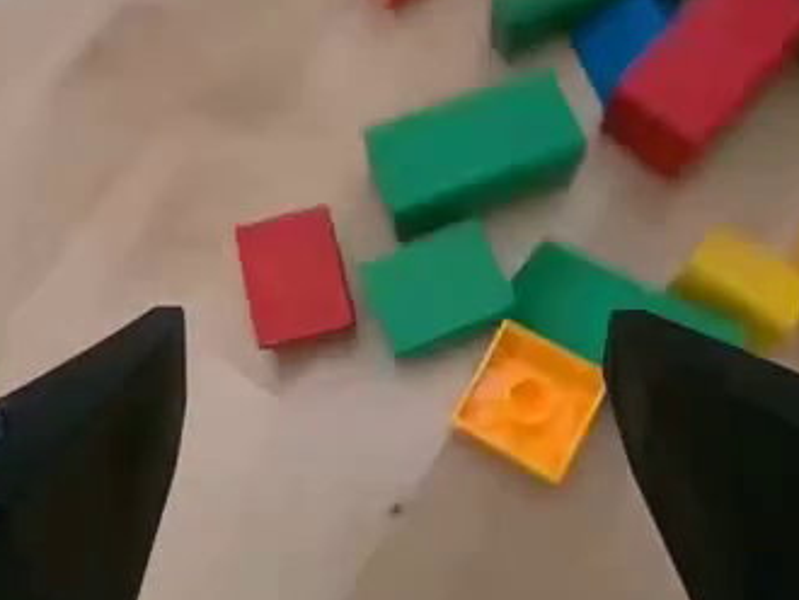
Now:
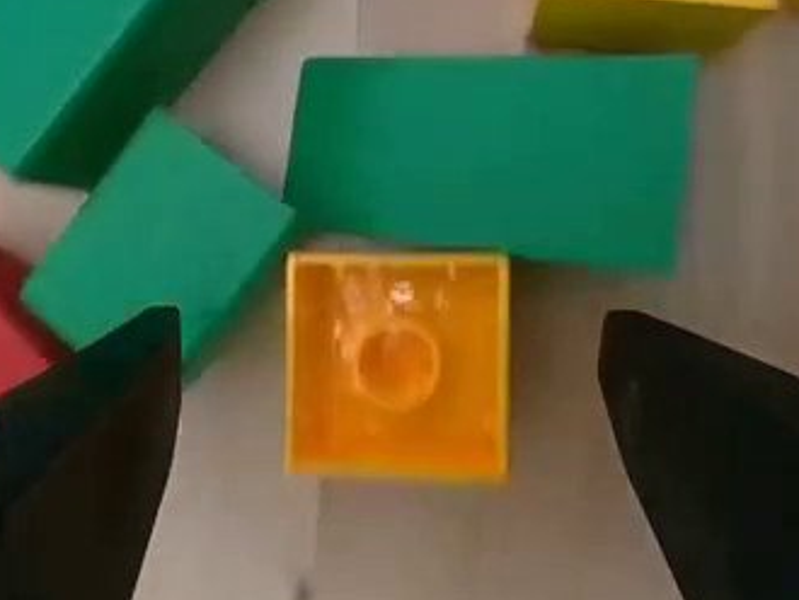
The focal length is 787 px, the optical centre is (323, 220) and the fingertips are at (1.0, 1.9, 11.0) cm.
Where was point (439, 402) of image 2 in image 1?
[543, 427]
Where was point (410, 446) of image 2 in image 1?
[518, 441]
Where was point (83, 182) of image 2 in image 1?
[406, 234]
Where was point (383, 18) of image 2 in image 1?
[602, 238]
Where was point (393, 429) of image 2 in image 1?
[514, 429]
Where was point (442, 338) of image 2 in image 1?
[558, 397]
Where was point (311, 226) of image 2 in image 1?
[511, 316]
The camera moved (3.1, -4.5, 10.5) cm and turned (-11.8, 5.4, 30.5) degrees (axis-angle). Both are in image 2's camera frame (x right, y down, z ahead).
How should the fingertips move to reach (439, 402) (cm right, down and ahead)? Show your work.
In image 1: (543, 427)
Lens distortion: small
Without the rotation = (543, 427) rotated by (11.8, -5.4, -30.5) degrees = (495, 150)
Parallax in y = 150 - 402 = -252 px
Pixels from centre = 150 - 220 = -70 px
Depth = (focal length * move down - pixels from centre * move ahead) / parallax = (787 * (-4.5) - (-70) * 10.5) / (-252) = (-3541.5 - (-735)) / (-252) = -2806.5 / (-252) = 11.1 cm
Right of the camera = (x - centre x) * depth / focal length = (439 - 323) * 11.1 / 787 = 1.6 cm
Down from the camera = (y - centre y) * depth / focal length = (402 - 220) * 11.1 / 787 = 2.6 cm
Offset = (right, down, depth) - fingertips = (1.6, 2.6, 11.1) - (1.0, 1.9, 11.0) = (0.6, 0.7, 0.1) cm
Between the fingers? yes
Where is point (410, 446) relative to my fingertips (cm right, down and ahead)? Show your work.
In image 1: (518, 441)
Lens distortion: small
Without the rotation = (518, 441) rotated by (11.8, -5.4, -30.5) degrees = (480, 174)
Parallax in y = 174 - 446 = -272 px
Pixels from centre = 174 - 220 = -46 px
Depth = (focal length * move down - pixels from centre * move ahead) / parallax = (787 * (-4.5) - (-46) * 10.5) / (-272) = (-3541.5 - (-483)) / (-272) = -3058.5 / (-272) = 11.2 cm
Right of the camera = (x - centre x) * depth / focal length = (410 - 323) * 11.2 / 787 = 1.2 cm
Down from the camera = (y - centre y) * depth / focal length = (446 - 220) * 11.2 / 787 = 3.2 cm
Offset = (right, down, depth) - fingertips = (1.2, 3.2, 11.2) - (1.0, 1.9, 11.0) = (0.2, 1.3, 0.2) cm
Between the fingers? maybe
